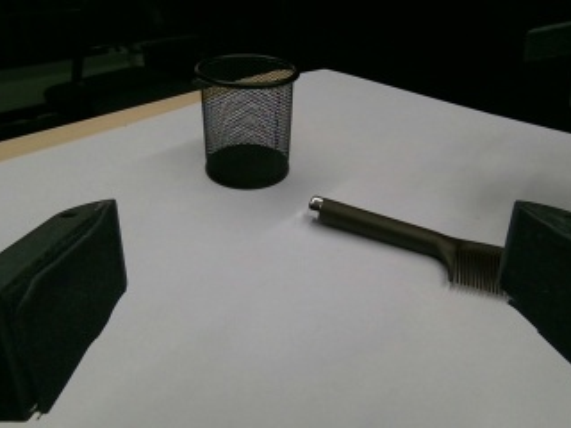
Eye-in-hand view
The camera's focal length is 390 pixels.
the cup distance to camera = 32.0 cm
